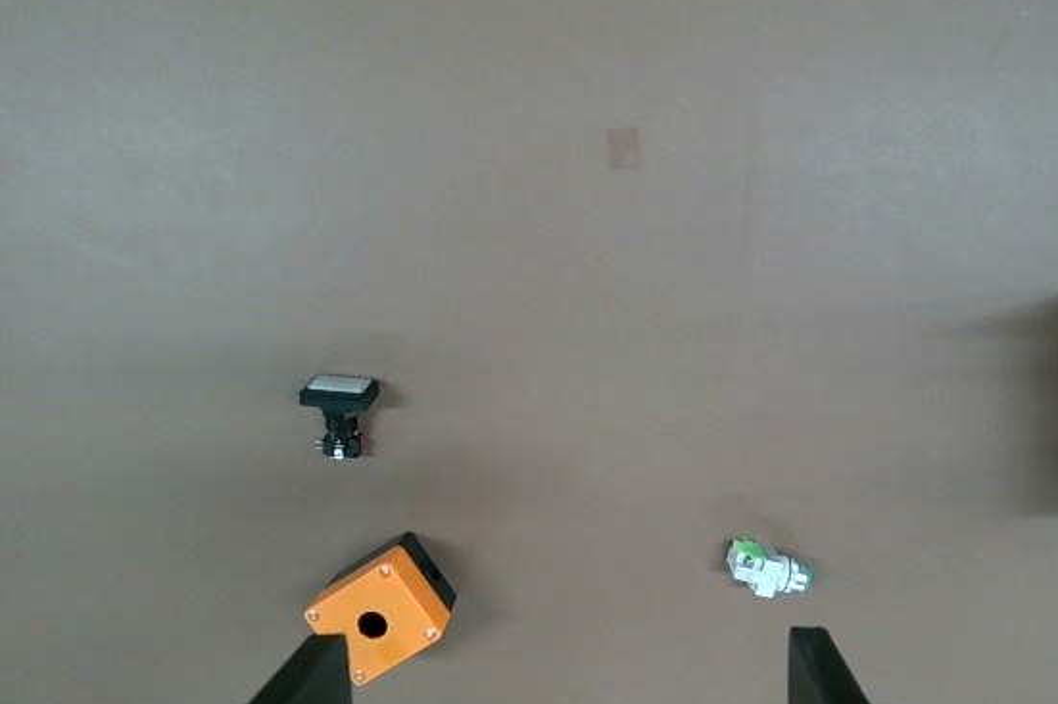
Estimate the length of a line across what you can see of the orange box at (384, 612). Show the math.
Physical span ≈ 7.9 cm
Opposite edges: (353, 566), (413, 655)
Apparent span = √((413 - 353)² + (655 - 566)²) = 107 px
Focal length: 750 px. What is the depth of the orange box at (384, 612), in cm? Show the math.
Depth = focal length × physical span / apparent span = 750 × 7.9 / 107 = 55.4 cm
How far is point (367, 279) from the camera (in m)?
0.56
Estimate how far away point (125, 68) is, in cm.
53.3
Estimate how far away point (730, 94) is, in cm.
54.6
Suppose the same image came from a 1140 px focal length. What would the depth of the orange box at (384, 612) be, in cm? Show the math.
Depth = focal length × physical span / apparent span = 1140 × 7.9 / 107 = 84.2 cm
